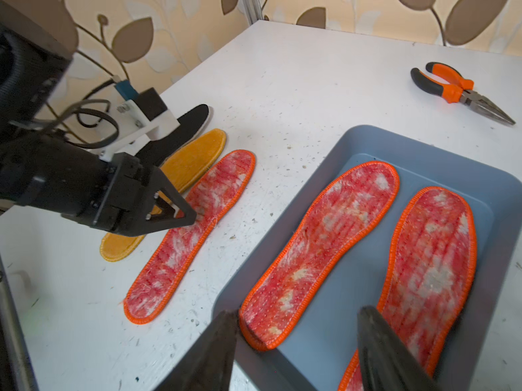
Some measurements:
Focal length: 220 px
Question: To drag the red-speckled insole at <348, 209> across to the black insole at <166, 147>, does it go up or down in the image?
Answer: up

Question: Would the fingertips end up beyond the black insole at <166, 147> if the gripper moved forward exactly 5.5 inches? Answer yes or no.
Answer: no

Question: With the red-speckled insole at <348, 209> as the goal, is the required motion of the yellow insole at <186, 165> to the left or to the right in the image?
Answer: right

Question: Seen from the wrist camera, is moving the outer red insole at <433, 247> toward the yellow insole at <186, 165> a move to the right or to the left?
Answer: left

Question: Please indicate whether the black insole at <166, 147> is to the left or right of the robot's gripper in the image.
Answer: left

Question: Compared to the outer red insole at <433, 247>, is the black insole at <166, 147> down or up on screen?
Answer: up

